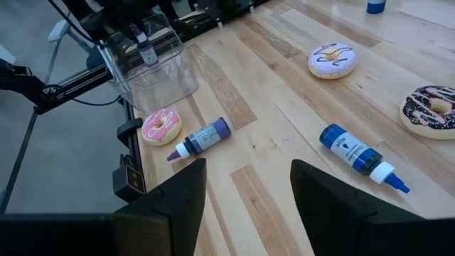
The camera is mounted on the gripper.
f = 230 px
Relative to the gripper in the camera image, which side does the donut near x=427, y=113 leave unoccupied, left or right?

Left

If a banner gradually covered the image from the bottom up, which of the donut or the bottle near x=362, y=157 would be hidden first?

The bottle

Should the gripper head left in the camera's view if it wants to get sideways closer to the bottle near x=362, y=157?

No

